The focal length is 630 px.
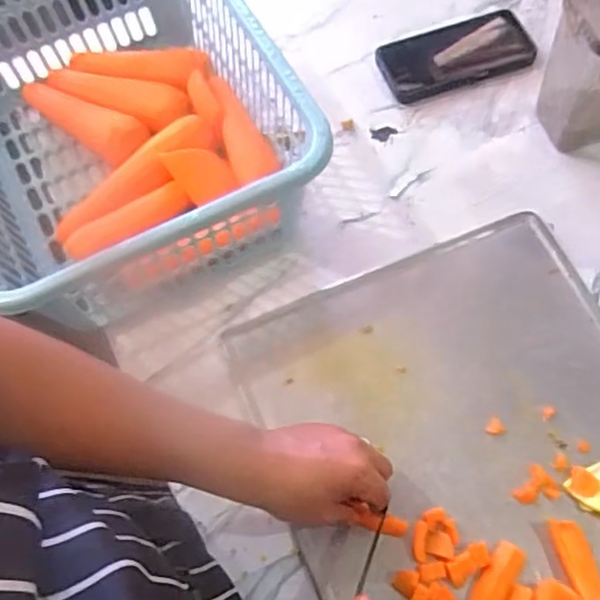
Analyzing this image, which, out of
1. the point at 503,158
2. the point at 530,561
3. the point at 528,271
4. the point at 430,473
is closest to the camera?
the point at 530,561

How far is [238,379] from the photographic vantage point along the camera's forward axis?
0.573 m

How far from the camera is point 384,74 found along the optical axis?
0.727m

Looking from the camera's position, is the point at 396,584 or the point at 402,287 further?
the point at 402,287

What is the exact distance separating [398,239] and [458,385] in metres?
0.164

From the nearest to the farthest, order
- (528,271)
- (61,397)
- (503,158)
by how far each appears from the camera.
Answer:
(61,397) < (528,271) < (503,158)

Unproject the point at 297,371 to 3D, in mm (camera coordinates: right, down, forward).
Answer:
(-2, 66, 570)

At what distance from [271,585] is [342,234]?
1.110ft

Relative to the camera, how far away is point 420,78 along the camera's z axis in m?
0.721

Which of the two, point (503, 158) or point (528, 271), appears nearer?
point (528, 271)

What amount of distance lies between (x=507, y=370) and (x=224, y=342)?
10.21 inches

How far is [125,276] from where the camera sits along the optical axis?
518 mm

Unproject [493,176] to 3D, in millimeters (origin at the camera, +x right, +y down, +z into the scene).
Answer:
(199, -125, 652)

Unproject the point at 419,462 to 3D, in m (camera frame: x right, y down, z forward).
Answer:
(0.101, 0.138, 0.517)

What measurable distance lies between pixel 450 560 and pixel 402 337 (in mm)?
205

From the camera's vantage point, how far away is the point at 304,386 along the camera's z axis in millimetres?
564

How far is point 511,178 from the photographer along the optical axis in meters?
0.645

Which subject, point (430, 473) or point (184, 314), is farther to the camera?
point (184, 314)

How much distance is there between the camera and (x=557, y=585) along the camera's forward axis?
1.419ft

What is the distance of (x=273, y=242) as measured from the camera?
2.083 ft

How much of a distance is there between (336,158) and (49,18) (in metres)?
0.331

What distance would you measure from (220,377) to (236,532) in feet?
0.464

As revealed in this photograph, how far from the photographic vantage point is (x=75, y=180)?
705 mm
